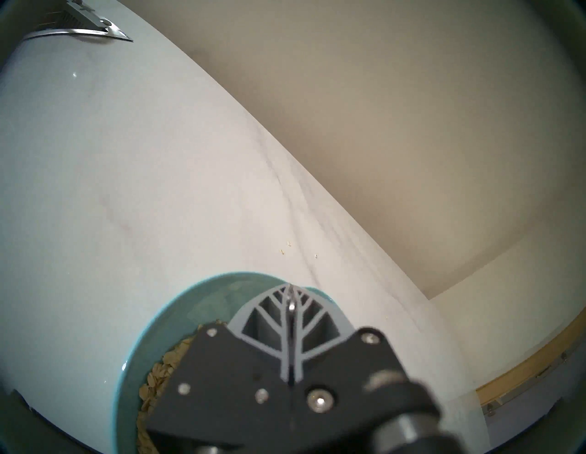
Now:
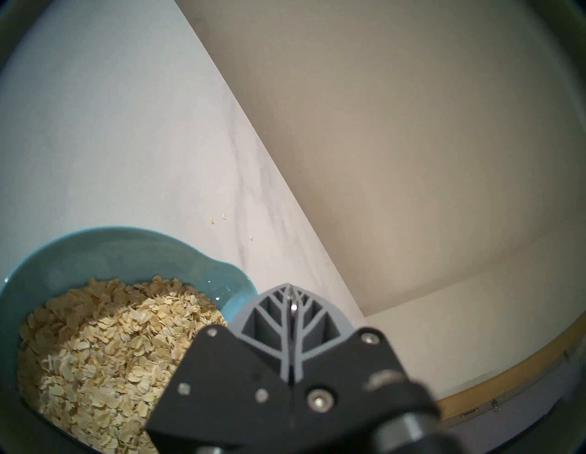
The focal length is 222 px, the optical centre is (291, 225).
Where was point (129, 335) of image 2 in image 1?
hidden
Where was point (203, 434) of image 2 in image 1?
on the gripper
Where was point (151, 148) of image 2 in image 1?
[216, 201]
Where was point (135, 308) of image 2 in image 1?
hidden
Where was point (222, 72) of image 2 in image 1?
[236, 99]
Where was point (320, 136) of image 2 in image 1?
[346, 133]
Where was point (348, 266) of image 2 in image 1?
[403, 253]
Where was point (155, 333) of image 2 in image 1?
hidden
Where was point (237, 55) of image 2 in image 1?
[247, 79]
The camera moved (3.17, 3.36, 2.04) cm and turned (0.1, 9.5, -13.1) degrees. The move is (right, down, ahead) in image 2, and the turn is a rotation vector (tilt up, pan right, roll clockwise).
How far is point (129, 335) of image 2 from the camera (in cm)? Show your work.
Match in image 1: hidden, so can't triangulate
Depth by eye ~ 12.6 cm
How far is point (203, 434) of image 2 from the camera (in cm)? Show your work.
Match in image 1: it moves with the camera, so can't triangulate
Depth by eye ~ 3.9 cm
